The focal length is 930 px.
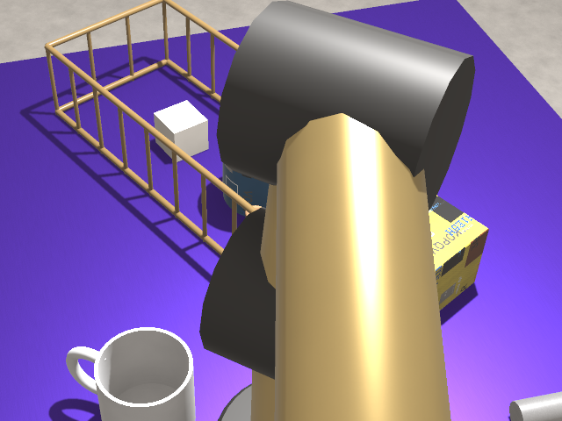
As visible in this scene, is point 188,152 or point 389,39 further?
point 188,152

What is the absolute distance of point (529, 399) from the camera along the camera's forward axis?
0.798 meters

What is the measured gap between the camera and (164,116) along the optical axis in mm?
1031

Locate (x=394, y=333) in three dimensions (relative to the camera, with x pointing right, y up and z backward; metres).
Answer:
(0.051, -0.056, -0.420)

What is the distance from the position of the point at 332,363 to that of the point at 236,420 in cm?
36.6

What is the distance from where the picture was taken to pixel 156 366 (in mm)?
802

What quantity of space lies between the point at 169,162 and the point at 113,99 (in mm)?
112

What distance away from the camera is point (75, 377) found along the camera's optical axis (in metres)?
0.789

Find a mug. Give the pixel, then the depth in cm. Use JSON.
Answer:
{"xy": [140, 376], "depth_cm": 81.0}

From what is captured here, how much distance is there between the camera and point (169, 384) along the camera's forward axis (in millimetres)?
816

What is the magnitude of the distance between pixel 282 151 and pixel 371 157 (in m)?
0.059

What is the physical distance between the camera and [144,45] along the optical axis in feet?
3.963

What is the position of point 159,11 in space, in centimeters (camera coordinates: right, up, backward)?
(-35.2, 57.6, -268.5)

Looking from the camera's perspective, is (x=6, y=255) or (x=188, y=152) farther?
(x=188, y=152)

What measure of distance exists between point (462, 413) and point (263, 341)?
0.961 ft

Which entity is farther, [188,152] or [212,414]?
[188,152]

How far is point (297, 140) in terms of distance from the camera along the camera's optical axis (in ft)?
1.648

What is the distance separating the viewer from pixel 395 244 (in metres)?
0.451
